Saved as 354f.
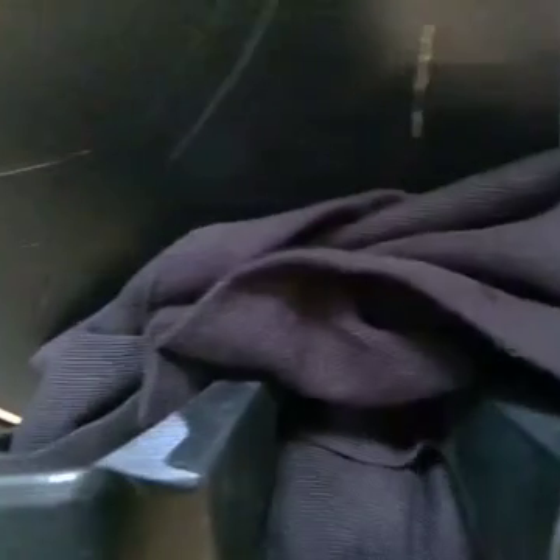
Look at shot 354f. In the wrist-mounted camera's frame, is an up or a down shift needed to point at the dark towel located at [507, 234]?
up
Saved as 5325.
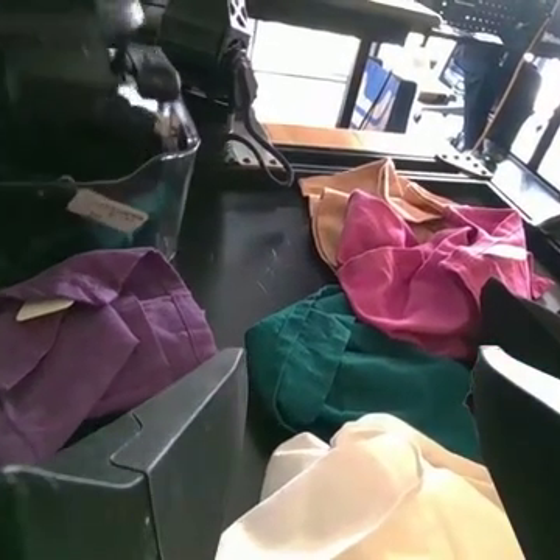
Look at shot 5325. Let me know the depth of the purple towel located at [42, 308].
295 mm
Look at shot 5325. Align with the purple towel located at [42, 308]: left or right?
left
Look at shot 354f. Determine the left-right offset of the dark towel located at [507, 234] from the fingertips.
20 mm to the right
